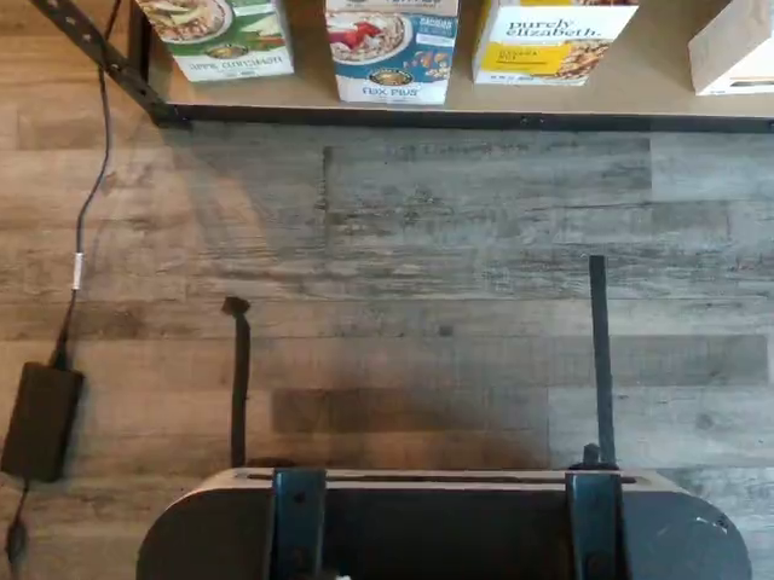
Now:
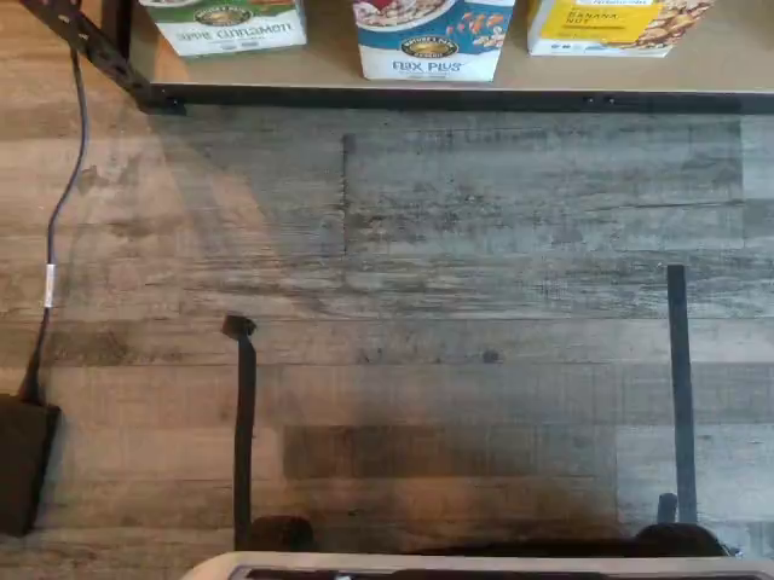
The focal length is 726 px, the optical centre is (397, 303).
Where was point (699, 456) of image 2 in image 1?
[617, 412]
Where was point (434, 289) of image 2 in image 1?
[399, 275]
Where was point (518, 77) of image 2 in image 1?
[464, 101]
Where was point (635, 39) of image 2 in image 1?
[555, 71]
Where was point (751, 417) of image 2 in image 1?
[659, 380]
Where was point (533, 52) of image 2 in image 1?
[476, 81]
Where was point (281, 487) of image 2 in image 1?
[270, 439]
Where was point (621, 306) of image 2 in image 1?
[552, 289]
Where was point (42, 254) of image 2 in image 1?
[72, 245]
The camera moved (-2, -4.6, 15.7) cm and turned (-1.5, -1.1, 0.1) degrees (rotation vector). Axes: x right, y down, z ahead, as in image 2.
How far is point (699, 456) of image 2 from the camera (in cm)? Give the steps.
Match in image 1: (617, 412)
Lens distortion: small
Without the rotation = (617, 412) rotated by (1.5, 1.1, -0.1) degrees = (632, 393)
Disparity in x = 632 - 699 = -67 px
Pixels from centre = 632 - 397 = 235 px
Depth = (focal length * move right - pixels from centre * move ahead) / disparity = (726 * (-2) - 235 * 15.7) / (-67) = (-1452 - 3689.5) / (-67) = -5141.5 / (-67) = 76.7 cm
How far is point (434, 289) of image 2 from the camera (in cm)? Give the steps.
Match in image 1: (399, 275)
Lens distortion: small
Without the rotation = (399, 275) rotated by (1.5, 1.1, -0.1) degrees = (413, 256)
Disparity in y = 256 - 289 = -33 px
Pixels from centre = 256 - 303 = -47 px
Depth = (focal length * move down - pixels from centre * move ahead) / disparity = (726 * (-4.6) - (-47) * 15.7) / (-33) = (-3339.6 - (-737.9)) / (-33) = -2601.7 / (-33) = 78.8 cm
